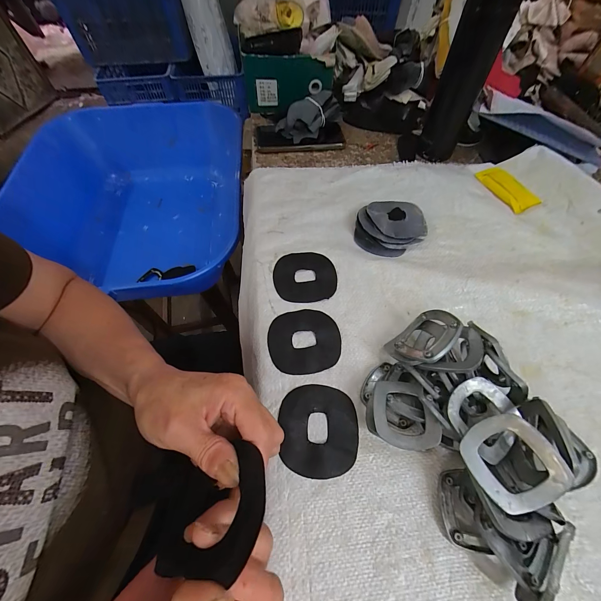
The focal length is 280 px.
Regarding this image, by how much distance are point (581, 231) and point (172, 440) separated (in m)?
0.578

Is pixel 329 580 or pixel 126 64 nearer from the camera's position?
pixel 329 580

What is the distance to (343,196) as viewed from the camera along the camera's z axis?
18.08 inches

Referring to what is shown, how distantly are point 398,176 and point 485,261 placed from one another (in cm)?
20.6

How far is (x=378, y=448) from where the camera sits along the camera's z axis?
266mm

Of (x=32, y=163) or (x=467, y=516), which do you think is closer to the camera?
(x=467, y=516)

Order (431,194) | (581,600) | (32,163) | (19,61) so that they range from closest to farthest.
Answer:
(581,600) < (431,194) < (32,163) < (19,61)

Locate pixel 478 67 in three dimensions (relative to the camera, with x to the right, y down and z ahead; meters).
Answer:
(0.271, -0.355, 0.424)

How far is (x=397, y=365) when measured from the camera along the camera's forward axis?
0.974 ft

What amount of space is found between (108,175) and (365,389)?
925 millimetres

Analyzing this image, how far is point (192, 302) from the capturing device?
1.107 metres

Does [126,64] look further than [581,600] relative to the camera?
Yes

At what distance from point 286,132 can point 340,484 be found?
1.812ft

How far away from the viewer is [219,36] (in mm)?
1398

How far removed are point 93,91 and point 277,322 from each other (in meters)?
2.524

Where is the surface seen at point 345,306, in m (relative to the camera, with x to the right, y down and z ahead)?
(0.055, 0.008, 0.346)

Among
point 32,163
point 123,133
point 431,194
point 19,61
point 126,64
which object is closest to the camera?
point 431,194

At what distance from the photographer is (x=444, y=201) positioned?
44.7cm

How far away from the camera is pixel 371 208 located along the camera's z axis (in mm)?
409

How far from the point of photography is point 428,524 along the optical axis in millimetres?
237

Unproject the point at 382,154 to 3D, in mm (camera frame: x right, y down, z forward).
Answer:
(155, -275, 525)

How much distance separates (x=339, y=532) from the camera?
0.233 m

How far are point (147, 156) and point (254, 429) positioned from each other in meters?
0.925
